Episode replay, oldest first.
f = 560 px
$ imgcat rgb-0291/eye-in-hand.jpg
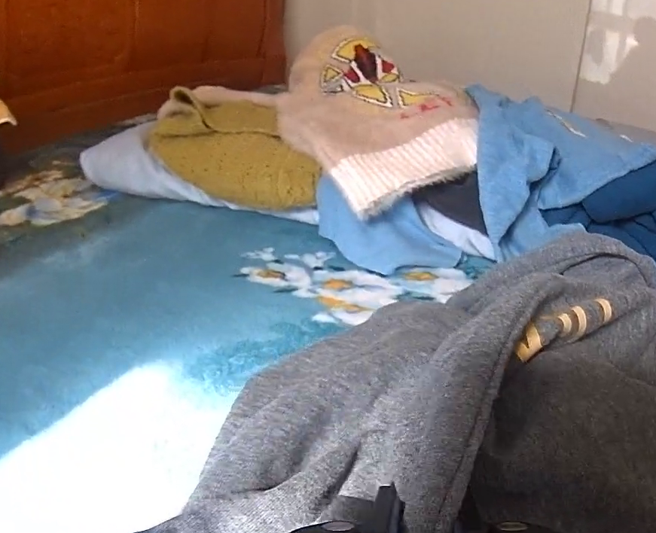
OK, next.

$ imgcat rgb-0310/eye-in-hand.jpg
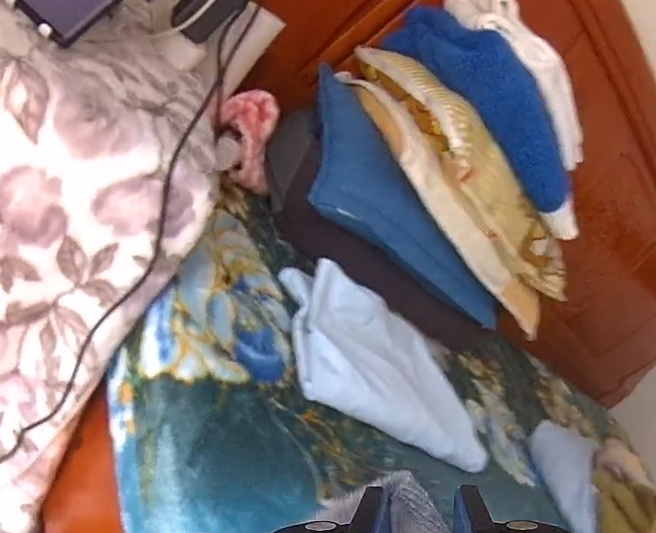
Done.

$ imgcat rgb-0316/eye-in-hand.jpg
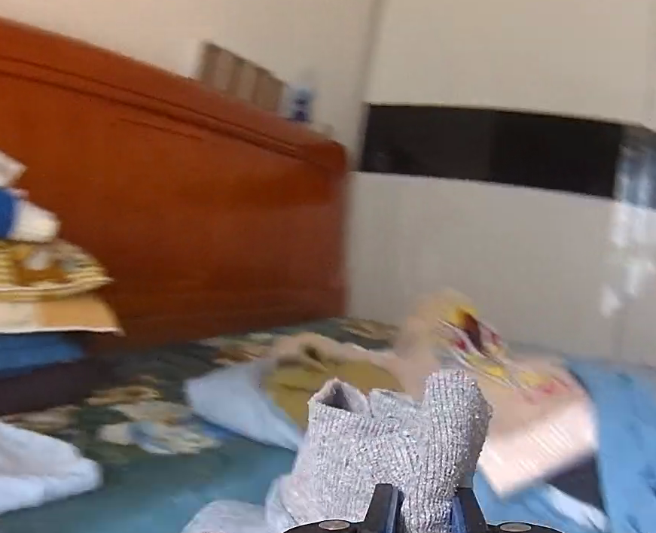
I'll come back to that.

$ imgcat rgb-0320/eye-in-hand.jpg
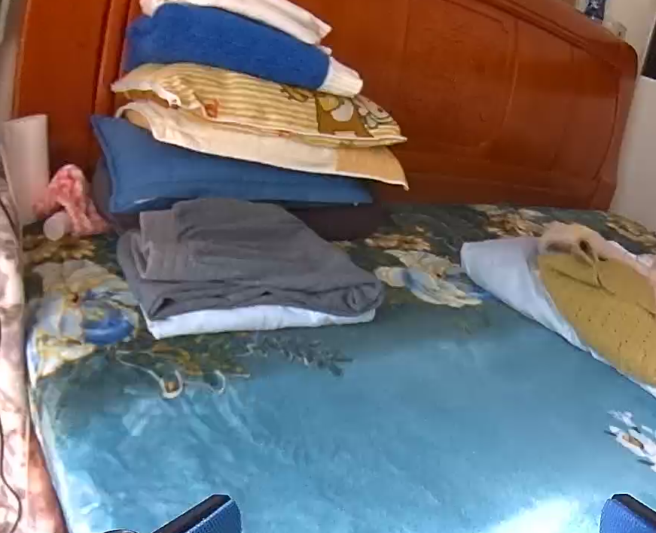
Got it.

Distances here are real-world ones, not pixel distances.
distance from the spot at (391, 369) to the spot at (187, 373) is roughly 20.7 centimetres
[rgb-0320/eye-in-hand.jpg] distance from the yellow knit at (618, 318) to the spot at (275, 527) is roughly 51.1 centimetres
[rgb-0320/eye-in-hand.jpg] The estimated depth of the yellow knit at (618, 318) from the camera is 63.5 centimetres.
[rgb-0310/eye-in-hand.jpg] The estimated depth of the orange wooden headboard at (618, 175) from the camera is 104.3 centimetres.
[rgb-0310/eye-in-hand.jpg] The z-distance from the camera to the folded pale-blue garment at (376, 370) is 50.2 centimetres.
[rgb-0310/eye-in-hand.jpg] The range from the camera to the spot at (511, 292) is 74.3 centimetres.
